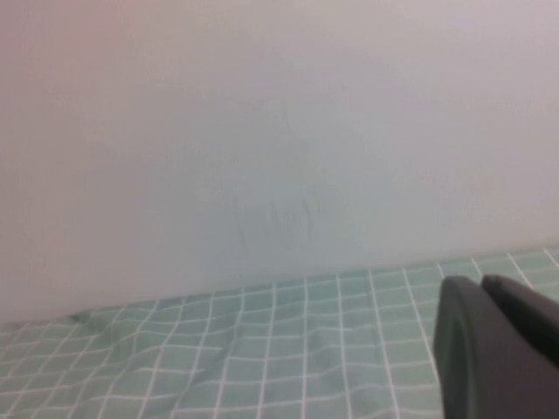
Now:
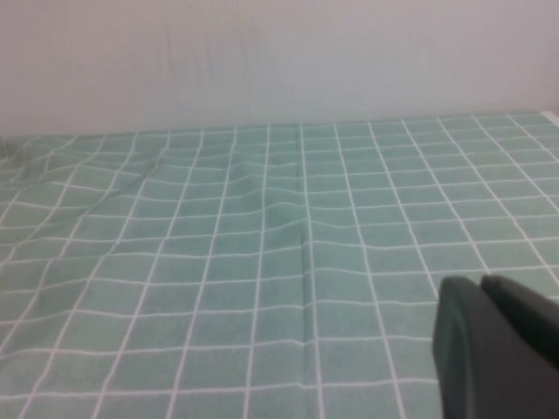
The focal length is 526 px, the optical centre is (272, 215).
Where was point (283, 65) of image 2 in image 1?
[345, 220]
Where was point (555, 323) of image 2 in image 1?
on the gripper
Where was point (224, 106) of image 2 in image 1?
[293, 261]
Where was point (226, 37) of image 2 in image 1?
[289, 203]
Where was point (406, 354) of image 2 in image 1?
out of view
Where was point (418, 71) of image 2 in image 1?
[481, 212]
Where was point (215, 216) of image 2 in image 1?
[300, 402]
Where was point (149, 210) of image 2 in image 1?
[235, 398]
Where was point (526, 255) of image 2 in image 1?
out of view
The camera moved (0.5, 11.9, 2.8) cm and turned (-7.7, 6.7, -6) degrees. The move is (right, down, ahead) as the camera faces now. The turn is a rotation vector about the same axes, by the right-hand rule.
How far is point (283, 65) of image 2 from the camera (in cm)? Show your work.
Match in image 1: (345, 220)
Lens distortion: small
With the camera's turn undone = (345, 220) rotated by (7.7, -6.7, 6) degrees = (286, 154)
Parallax in y = 154 - 65 = 89 px
Pixels from centre = 154 - 215 = -61 px
Depth = (focal length * move down - pixels from centre * move ahead) / parallax = (526 * 11.9 - (-61) * 2.8) / 89 = (6259.4 - (-170.8)) / 89 = 6430.2 / 89 = 72.2 cm
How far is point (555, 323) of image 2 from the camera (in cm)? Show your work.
Match in image 1: it moves with the camera, so can't triangulate
Depth ~ 9.1 cm
